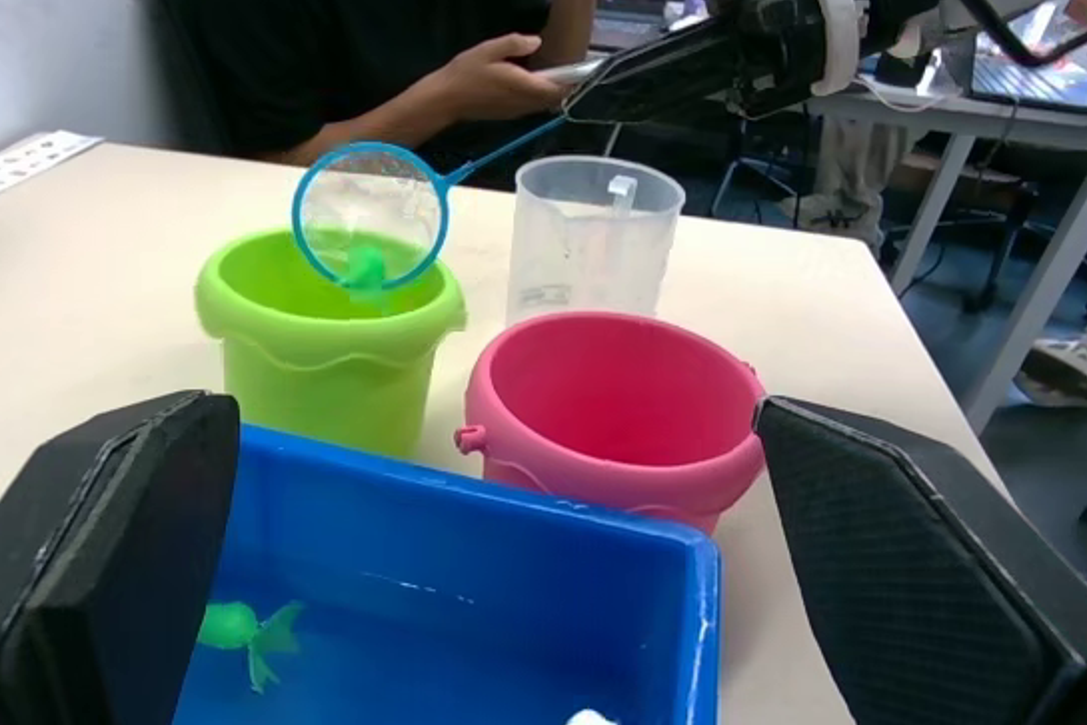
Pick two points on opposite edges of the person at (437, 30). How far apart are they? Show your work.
True span ≈ 44.9 cm
Edge pixels: (198, 30), (592, 30)
Span in the image = 592 - 198 = 394 px
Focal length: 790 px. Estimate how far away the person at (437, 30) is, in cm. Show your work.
Distance from the camera = focal length * true span / span in the image = 790 * 44.9 / 394 = 90.0 cm
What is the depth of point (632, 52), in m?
0.31
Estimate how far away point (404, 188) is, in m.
0.35
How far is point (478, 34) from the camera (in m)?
0.95
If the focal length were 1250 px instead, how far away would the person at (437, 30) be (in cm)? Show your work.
Distance from the camera = focal length * true span / span in the image = 1250 * 44.9 / 394 = 142.4 cm
